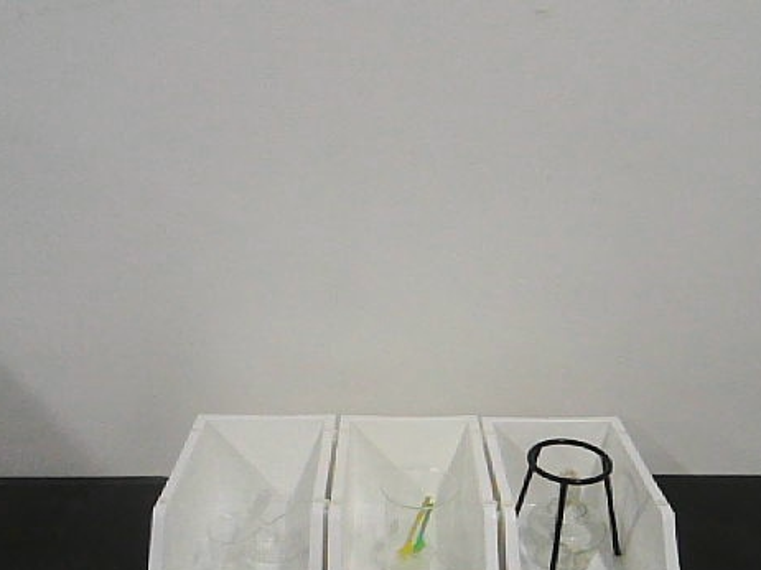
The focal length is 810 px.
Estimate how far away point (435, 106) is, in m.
0.828
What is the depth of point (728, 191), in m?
0.873
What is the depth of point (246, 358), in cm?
94.0
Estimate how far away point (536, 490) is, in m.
0.920
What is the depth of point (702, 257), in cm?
90.0
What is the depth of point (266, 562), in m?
0.837
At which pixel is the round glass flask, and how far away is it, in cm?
(577, 552), 83.9 cm
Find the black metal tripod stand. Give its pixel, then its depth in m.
(532, 458), 0.900 m
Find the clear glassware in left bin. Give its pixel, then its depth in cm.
(239, 541), 85.8 cm
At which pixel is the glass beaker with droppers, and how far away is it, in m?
(412, 504), 0.921 m
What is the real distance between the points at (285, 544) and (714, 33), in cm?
68.1
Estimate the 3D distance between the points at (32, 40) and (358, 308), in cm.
42.0
